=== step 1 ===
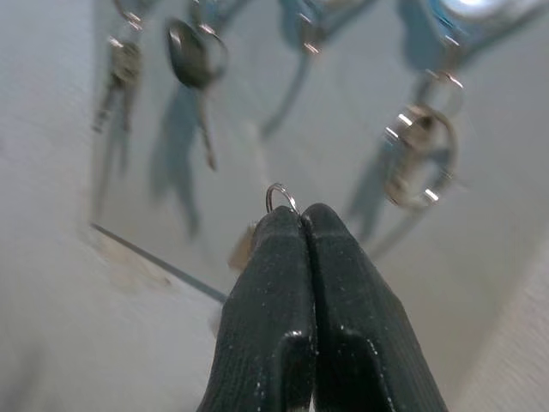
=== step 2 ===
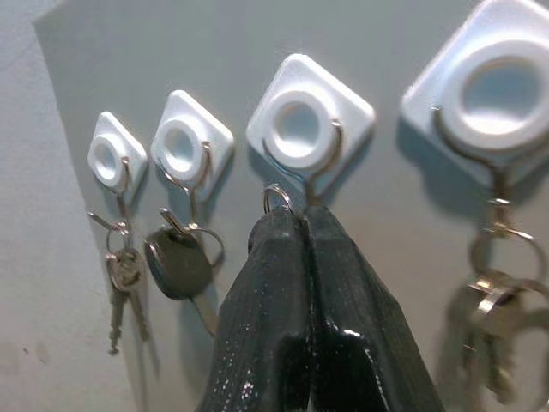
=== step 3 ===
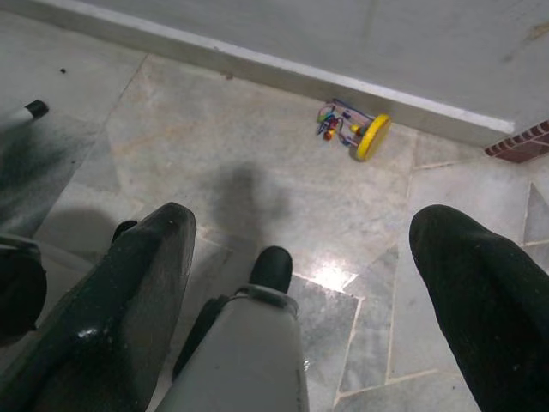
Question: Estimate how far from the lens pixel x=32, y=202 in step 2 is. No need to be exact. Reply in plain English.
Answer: The depth is 294 mm.

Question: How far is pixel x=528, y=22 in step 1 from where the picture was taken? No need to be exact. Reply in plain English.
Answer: 123 mm from the camera.

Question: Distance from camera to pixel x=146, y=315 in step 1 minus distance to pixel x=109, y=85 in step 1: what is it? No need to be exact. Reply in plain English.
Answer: Roughly 50 mm.

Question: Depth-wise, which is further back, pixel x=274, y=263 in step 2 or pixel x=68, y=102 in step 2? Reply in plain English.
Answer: I think pixel x=68, y=102 in step 2.

